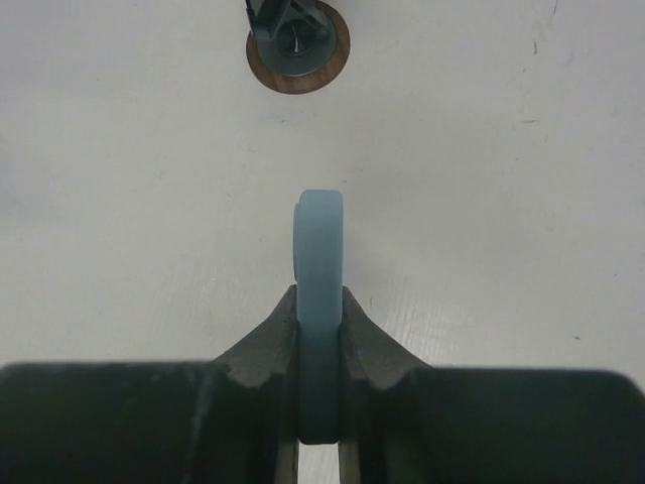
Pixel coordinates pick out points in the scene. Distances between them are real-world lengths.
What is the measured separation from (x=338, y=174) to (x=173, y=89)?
174 millimetres

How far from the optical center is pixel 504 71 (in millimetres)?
331

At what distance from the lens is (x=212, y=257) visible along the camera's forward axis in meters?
0.325

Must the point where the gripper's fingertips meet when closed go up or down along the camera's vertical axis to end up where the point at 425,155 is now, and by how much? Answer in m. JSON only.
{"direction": "up", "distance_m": 0.093}

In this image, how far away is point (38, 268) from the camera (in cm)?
33.8

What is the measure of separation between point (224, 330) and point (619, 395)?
304mm

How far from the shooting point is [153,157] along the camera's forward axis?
0.347 meters

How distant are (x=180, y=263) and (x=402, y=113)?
0.739 ft

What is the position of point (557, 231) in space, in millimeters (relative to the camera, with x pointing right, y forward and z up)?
(182, 303, 12)

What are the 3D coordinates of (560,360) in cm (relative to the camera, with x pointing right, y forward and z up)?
(17.4, 28.6, -8.3)

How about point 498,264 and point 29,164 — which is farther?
point 29,164

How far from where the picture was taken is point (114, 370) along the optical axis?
34 mm

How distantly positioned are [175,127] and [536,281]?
0.327 m

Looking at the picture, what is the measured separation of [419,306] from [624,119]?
0.225 metres

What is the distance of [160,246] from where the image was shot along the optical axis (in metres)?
0.331

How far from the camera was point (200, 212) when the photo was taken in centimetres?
33.3

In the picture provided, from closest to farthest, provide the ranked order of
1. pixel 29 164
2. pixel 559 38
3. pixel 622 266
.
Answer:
1. pixel 622 266
2. pixel 559 38
3. pixel 29 164

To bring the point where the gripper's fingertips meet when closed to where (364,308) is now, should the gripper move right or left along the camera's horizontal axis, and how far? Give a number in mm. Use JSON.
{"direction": "right", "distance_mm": 33}

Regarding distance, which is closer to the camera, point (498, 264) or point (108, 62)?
point (498, 264)

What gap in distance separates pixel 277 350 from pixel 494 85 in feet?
1.083

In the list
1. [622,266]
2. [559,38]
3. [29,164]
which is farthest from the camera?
[29,164]

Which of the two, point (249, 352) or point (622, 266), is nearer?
point (249, 352)

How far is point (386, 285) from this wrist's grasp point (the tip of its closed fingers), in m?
0.166

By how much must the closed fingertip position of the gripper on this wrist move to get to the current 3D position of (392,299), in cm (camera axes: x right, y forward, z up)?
(5.5, 15.5, -2.3)

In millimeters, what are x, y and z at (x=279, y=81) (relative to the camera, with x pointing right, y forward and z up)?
(-38, 341, 144)

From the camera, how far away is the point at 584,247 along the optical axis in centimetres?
29.9

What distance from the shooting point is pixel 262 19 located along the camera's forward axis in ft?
0.902
